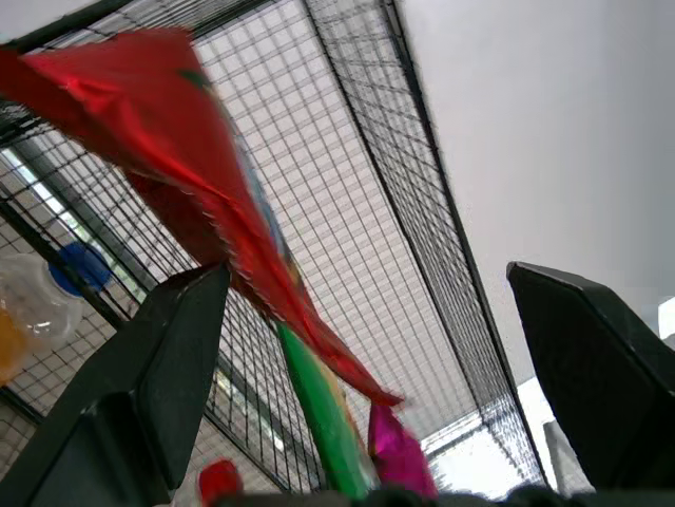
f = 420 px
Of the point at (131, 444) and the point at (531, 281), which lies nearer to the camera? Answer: the point at (131, 444)
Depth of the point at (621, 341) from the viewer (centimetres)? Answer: about 6.7 centimetres
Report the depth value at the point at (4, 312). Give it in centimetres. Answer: about 26.9 centimetres
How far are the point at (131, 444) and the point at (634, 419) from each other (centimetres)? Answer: about 7.8 centimetres
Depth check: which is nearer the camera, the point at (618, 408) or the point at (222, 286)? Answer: the point at (618, 408)
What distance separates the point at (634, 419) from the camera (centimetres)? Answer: about 6.4 centimetres
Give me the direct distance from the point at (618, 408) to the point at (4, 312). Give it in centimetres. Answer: about 33.3 centimetres
